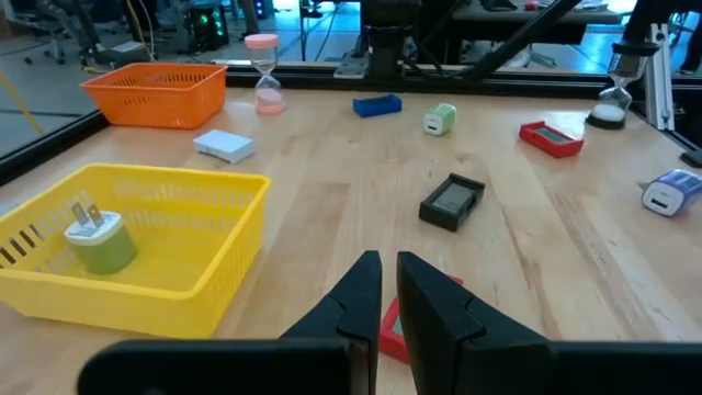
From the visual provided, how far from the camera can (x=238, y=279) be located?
239 mm

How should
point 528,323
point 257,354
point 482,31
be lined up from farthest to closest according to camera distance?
point 482,31
point 528,323
point 257,354

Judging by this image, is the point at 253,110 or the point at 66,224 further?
the point at 253,110

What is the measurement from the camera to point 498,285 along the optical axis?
9.61 inches

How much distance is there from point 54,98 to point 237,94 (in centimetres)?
339.8

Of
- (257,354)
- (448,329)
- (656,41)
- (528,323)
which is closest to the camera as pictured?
(257,354)

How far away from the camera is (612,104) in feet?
1.48

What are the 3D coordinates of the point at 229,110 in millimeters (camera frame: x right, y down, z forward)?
(-183, -135, 521)

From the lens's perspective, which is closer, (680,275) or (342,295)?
(342,295)

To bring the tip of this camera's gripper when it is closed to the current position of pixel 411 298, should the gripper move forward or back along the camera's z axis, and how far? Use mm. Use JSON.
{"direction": "back", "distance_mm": 23}

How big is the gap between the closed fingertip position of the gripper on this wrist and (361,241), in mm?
173

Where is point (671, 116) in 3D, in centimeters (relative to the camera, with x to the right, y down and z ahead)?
(40.8, -10.9, 45.1)

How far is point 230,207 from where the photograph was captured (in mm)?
262

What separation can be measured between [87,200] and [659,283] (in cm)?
41.6

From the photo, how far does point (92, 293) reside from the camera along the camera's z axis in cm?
18.1

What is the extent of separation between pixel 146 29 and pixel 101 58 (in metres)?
0.76

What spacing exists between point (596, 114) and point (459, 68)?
25.1 centimetres

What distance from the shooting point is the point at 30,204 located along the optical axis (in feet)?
0.74

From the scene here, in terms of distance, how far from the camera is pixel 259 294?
24.0 cm

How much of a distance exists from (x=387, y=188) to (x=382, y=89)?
0.29 meters

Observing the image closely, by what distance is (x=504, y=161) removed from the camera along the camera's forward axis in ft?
1.26

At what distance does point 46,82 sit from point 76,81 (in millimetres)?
254

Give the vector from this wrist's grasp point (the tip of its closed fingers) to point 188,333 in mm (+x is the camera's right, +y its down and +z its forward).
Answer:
(-103, 54, 89)

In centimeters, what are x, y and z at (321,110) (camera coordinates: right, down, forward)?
(-4.6, -13.2, 51.3)

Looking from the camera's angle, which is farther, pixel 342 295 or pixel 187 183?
pixel 187 183

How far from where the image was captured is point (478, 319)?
65 mm

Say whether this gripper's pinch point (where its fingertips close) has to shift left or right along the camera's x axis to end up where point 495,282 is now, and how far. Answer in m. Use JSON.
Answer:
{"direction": "right", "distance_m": 0.088}
